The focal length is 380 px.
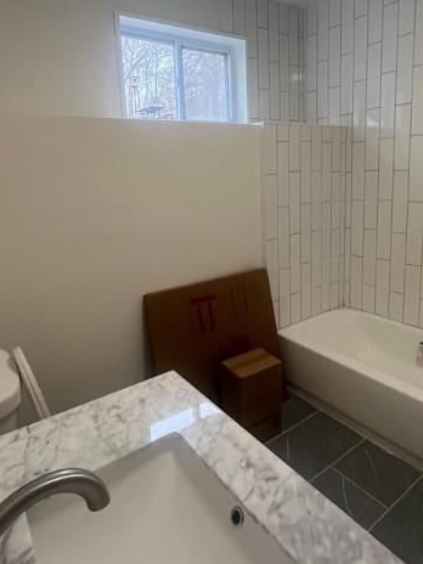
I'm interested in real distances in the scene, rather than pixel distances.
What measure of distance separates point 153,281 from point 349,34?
2.14 meters

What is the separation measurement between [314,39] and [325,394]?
2.50 meters

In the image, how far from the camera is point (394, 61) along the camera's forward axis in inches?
85.3

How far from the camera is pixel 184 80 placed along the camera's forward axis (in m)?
2.43

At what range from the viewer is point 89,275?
1.83 m

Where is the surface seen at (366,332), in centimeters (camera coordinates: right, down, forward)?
(113, 34, 275)

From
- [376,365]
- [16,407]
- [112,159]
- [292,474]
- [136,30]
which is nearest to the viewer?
[292,474]

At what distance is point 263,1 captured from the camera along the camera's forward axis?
2.44m

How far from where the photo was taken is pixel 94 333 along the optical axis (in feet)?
6.30

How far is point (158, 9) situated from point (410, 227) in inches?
82.0

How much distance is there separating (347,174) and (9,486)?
2.54 m

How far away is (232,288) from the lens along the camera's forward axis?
7.37ft

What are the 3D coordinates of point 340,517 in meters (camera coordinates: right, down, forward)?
(0.26, 0.45, 0.80)

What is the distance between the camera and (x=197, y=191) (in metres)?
2.04

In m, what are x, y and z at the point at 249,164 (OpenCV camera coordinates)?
(0.23, -0.71, 2.18)

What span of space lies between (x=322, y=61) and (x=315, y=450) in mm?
2577

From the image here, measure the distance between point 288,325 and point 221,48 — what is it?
79.2 inches

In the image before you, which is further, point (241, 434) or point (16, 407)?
point (16, 407)

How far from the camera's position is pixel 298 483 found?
2.88ft

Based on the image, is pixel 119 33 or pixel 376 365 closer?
pixel 119 33

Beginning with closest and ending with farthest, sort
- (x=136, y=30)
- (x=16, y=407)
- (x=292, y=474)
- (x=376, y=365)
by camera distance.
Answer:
(x=292, y=474), (x=16, y=407), (x=136, y=30), (x=376, y=365)

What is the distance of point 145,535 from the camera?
3.36 ft

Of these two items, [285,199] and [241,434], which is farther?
[285,199]
